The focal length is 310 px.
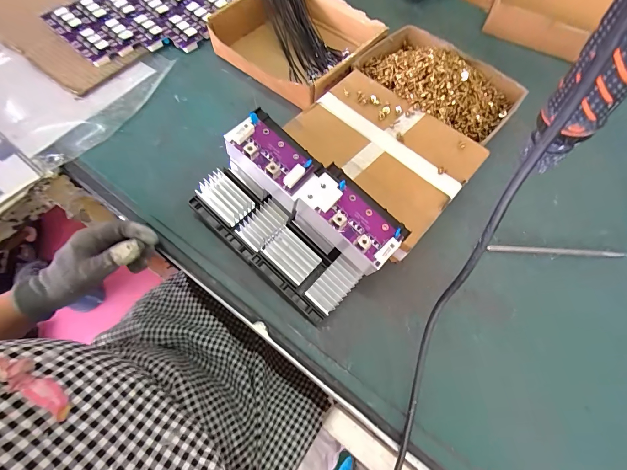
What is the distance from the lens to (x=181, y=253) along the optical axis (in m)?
0.376

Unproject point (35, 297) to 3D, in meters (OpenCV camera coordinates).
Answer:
(-0.289, 0.065, 0.326)

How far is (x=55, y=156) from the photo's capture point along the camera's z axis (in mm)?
412

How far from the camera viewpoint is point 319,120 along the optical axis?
392mm

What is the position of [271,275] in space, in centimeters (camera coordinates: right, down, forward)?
(-4.6, 4.4, 34.4)

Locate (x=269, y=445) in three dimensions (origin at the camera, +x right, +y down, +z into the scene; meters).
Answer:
(-0.061, 0.290, 0.431)

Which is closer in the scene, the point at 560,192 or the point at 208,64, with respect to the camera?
the point at 560,192

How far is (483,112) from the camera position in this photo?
0.434 metres

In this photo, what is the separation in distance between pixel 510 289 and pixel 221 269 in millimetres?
334

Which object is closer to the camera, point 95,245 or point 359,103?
point 95,245

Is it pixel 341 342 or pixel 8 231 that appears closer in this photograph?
pixel 341 342

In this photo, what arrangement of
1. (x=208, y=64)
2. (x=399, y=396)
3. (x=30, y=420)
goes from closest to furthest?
(x=30, y=420) → (x=399, y=396) → (x=208, y=64)

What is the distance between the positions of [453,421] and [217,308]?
0.408m

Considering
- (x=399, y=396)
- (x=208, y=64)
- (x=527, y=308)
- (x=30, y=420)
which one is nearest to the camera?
(x=30, y=420)

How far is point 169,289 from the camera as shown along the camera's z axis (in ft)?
1.852

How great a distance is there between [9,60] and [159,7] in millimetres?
245

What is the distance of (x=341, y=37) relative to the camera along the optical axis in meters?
0.532

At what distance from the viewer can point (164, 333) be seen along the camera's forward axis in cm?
48.1

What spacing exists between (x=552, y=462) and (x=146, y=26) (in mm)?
773

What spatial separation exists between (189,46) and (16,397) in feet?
1.666

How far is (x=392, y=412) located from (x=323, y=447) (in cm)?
21.7

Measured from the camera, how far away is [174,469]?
0.752 ft

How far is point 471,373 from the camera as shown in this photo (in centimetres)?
33.4
